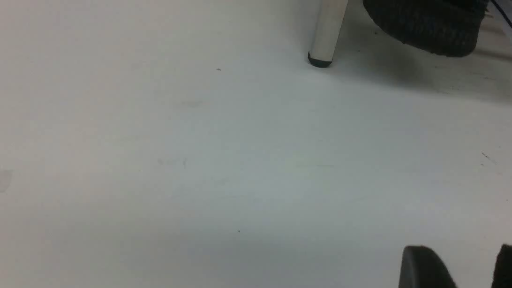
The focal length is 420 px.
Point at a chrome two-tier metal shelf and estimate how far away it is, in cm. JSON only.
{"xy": [326, 33], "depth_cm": 36.5}
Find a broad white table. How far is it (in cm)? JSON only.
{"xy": [211, 187], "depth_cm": 26.8}
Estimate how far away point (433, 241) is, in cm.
27.8
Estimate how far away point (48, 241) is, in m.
0.221
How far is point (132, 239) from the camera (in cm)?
23.1
